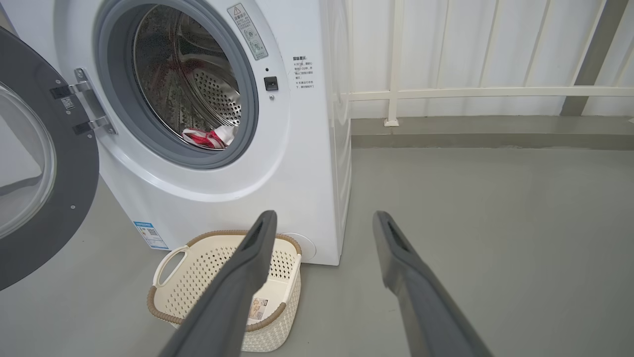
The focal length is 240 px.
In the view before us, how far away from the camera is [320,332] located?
0.511 m

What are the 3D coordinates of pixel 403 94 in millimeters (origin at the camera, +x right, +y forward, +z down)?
(443, 1213, -426)

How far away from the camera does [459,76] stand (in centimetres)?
117.2

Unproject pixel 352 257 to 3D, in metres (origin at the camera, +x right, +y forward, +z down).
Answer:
(0.102, 0.666, 0.211)

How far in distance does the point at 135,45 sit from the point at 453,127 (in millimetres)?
1297

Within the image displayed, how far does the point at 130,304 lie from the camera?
62.1 centimetres

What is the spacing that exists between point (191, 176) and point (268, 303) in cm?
35.1

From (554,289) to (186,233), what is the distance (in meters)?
0.905

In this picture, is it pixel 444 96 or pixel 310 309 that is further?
pixel 444 96

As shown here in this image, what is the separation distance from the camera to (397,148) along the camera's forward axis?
1218mm

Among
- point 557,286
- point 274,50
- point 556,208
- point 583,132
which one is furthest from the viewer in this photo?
point 583,132

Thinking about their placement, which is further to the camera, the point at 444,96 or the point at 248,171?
the point at 444,96

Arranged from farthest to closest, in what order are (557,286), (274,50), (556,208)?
(556,208) → (557,286) → (274,50)

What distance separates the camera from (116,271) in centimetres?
72.4

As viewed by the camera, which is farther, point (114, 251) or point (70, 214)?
point (114, 251)

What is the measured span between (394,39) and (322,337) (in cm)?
118.4

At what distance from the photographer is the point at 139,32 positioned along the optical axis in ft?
1.626

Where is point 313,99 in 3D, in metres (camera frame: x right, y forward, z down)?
(-0.004, 0.408, -0.135)

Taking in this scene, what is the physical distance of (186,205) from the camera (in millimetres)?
613

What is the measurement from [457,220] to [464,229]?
0.042m

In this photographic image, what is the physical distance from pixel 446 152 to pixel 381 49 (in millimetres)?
584

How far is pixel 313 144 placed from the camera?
453mm

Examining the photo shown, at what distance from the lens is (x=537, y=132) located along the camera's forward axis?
1085 millimetres
